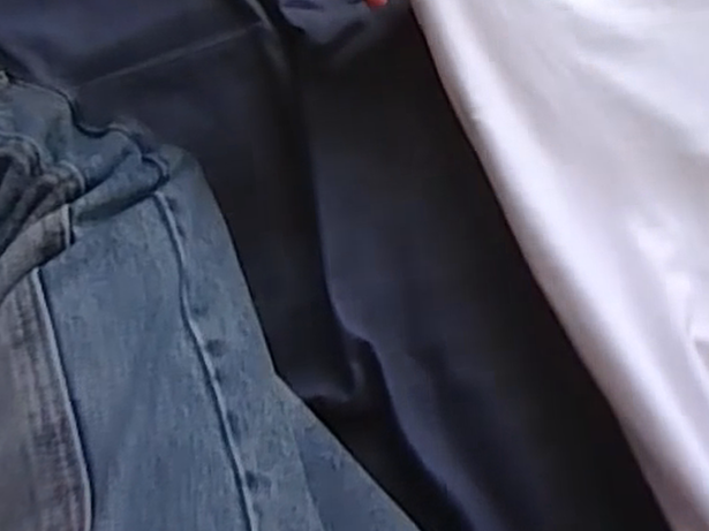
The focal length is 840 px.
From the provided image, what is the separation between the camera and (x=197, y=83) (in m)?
0.576

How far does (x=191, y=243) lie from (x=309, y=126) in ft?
0.500

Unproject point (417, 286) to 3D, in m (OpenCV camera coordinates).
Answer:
(0.041, 0.011, 0.537)

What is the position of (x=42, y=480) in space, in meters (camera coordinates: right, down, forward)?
(-0.114, 0.077, 0.347)

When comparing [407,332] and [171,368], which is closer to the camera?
[171,368]

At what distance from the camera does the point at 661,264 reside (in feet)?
1.664

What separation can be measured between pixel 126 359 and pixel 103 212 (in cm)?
7.9

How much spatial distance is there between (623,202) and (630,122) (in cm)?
5.3

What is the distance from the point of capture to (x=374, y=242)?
1.788ft

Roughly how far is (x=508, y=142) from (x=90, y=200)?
0.239 meters

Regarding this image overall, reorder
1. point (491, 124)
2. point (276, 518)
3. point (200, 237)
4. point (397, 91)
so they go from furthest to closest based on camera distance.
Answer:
1. point (397, 91)
2. point (491, 124)
3. point (200, 237)
4. point (276, 518)

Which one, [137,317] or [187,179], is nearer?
[137,317]

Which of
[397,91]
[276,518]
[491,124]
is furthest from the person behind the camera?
[397,91]

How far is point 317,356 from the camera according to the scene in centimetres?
54.1

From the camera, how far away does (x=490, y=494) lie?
0.521 meters

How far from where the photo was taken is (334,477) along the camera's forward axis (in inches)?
18.01

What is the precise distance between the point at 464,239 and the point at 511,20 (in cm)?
14.5

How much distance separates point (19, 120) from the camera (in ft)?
1.356

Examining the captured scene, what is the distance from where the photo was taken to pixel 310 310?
1.804 ft

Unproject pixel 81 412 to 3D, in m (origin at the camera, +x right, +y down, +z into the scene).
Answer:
(-0.105, 0.055, 0.359)

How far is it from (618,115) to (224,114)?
0.864ft

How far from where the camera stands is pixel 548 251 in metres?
0.485

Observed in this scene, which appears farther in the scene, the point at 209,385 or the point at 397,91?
the point at 397,91
